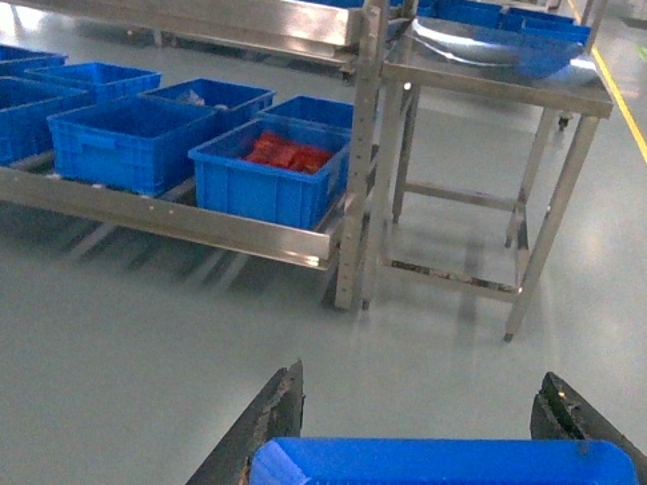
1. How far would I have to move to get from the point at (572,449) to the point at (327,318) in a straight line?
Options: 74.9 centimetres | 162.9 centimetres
162.9 centimetres
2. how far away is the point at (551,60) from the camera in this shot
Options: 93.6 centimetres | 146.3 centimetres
146.3 centimetres
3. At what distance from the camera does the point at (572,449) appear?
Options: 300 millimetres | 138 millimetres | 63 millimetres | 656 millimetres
63 millimetres
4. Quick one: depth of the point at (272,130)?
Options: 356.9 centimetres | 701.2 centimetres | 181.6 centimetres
181.6 centimetres
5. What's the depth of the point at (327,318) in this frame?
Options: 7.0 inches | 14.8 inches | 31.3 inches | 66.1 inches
66.1 inches
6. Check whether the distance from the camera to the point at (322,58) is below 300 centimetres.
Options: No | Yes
Yes
